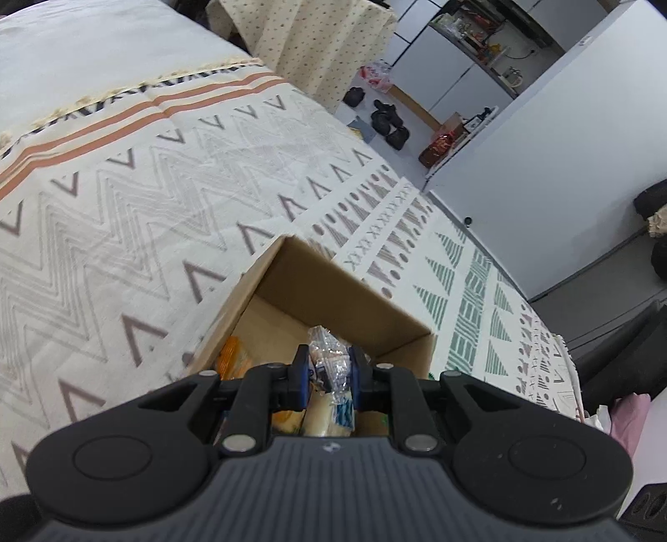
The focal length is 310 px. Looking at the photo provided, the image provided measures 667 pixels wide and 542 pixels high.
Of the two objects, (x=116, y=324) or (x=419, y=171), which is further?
(x=419, y=171)

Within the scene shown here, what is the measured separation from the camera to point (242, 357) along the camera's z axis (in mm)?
201

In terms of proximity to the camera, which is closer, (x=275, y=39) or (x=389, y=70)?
(x=275, y=39)

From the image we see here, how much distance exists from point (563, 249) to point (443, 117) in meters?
1.492

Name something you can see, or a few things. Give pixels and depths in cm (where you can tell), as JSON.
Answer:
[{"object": "clear snack", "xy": [330, 355]}, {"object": "box", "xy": [334, 291], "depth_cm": 24.8}, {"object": "bedspread", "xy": [125, 199], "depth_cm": 26.4}]

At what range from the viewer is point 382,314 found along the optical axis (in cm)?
24.9

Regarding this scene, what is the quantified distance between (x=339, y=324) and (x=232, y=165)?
9.81 inches

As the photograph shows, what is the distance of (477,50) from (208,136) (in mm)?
2660

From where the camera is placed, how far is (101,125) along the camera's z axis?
0.285 m

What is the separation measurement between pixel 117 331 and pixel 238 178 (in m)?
0.235

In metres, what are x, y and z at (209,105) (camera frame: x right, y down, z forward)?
(-0.192, -0.270, 0.409)

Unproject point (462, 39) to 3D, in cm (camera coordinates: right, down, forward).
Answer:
(105.8, -189.7, 176.7)

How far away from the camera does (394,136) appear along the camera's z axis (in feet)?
5.373

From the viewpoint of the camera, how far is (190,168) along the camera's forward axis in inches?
13.01

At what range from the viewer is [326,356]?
131mm

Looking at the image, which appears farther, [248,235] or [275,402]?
[248,235]

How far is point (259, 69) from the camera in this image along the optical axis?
20.73 inches

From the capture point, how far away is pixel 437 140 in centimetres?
162.7
